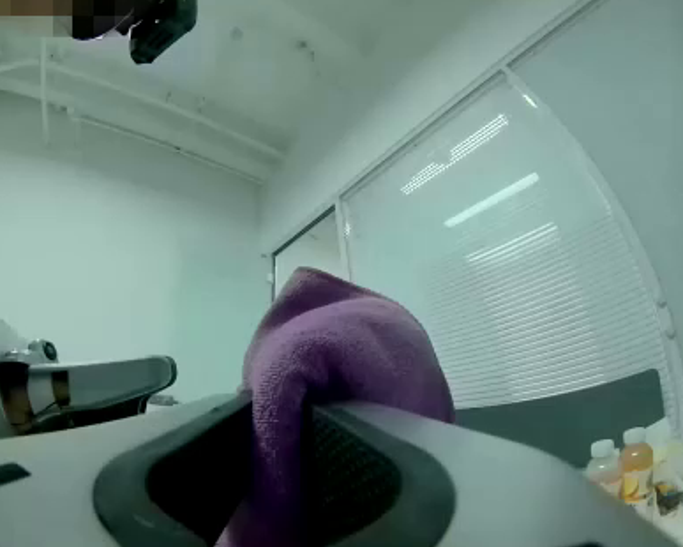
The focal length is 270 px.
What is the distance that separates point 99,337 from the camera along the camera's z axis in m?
1.33

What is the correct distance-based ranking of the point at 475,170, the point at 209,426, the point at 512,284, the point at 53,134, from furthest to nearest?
1. the point at 53,134
2. the point at 475,170
3. the point at 512,284
4. the point at 209,426

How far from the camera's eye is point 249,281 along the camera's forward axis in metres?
2.28

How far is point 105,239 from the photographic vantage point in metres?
1.54

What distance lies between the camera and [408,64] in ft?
5.29

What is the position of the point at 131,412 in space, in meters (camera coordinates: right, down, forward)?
(-0.145, 0.104, 0.142)

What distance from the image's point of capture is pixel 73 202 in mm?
1418

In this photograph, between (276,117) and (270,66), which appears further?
(276,117)

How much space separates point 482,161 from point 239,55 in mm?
2224

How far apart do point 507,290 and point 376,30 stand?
2.37m

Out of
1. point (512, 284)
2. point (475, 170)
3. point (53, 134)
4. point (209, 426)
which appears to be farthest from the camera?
point (53, 134)

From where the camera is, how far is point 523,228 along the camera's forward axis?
39.04 inches

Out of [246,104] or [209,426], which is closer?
[209,426]

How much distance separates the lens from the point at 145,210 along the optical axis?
1.84 metres

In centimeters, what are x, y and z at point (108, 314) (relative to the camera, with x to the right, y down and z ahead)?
(-161.7, 32.4, 141.9)

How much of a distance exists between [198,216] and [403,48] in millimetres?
2234

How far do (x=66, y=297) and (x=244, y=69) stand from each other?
2.49 meters

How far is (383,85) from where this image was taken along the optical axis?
1.76m

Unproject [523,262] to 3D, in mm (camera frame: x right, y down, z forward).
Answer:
(695, -37, 968)

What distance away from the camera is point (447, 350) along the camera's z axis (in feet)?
3.62

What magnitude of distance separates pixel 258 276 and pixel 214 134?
160.5 cm

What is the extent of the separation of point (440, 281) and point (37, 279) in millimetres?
2534
